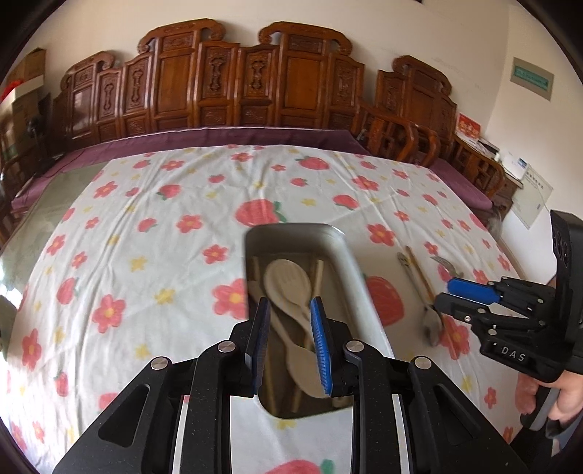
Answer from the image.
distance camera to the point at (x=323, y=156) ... 0.570m
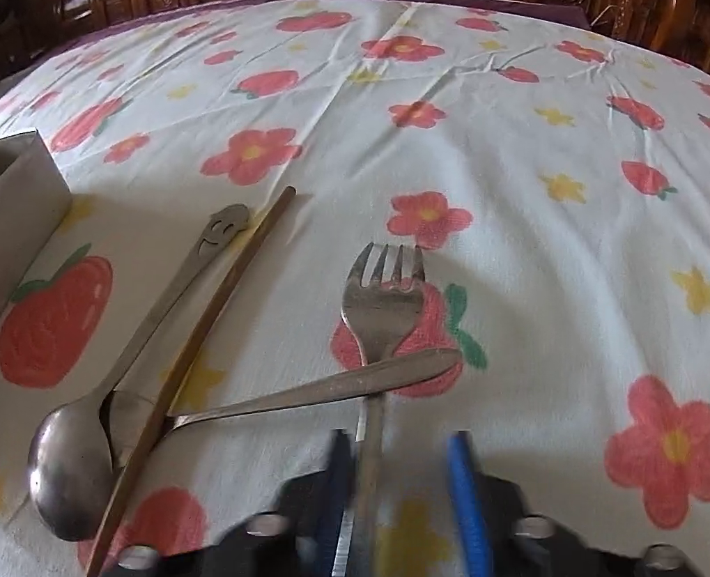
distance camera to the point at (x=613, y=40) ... 0.376m
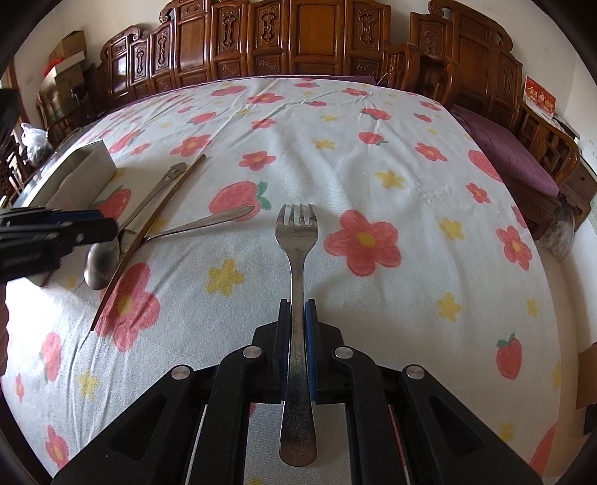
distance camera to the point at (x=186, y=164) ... 0.226m
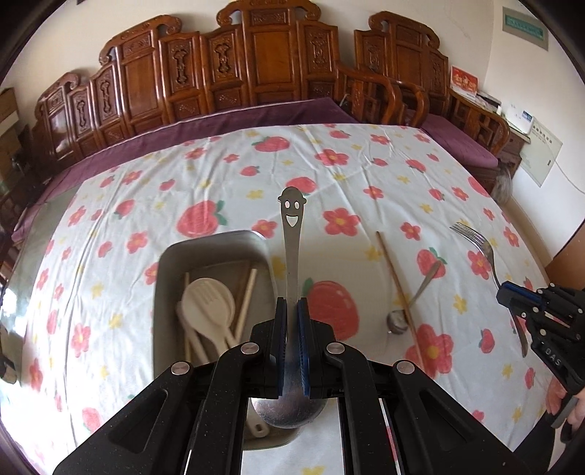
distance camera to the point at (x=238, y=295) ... 0.247m
